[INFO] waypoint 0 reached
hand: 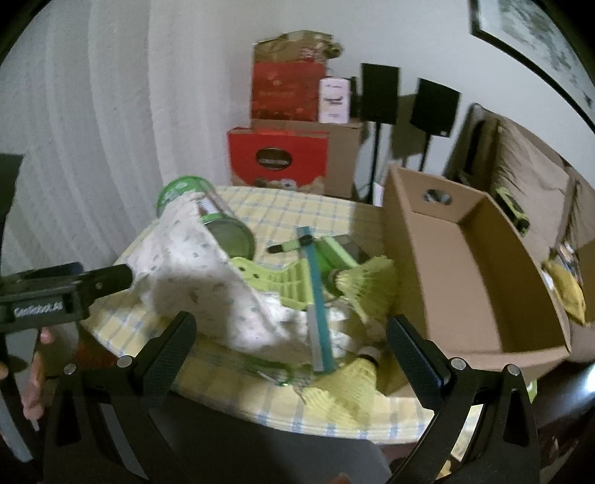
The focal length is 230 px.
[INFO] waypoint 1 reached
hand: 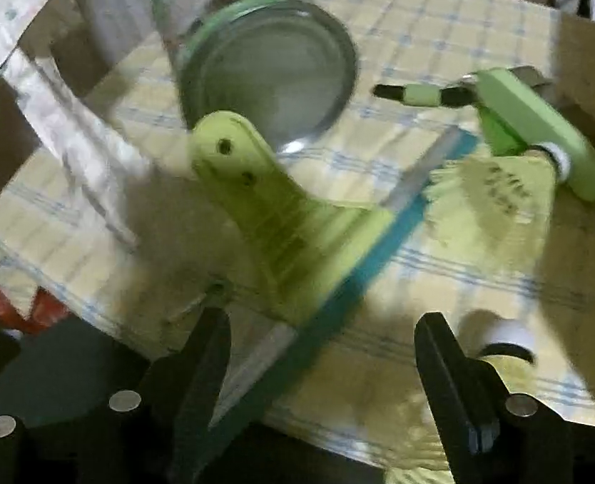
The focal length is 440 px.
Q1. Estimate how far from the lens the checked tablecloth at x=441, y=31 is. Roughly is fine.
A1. 12 in

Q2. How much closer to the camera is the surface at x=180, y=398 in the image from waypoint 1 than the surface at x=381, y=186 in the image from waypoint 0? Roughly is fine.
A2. 26 in

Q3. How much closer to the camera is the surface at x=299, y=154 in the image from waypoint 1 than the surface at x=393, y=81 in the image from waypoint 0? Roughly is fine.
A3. 12 in

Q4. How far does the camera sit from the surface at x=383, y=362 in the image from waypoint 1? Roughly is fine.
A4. 7 in

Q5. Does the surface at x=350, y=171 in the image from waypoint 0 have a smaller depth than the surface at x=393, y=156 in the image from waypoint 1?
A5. no

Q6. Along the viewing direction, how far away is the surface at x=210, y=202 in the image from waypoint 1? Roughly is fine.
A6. 10 in

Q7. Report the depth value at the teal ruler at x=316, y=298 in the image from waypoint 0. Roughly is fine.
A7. 10 in

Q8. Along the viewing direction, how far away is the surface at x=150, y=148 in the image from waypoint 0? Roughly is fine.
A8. 14 in

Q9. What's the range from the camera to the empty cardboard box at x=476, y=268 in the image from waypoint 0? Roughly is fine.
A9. 11 in

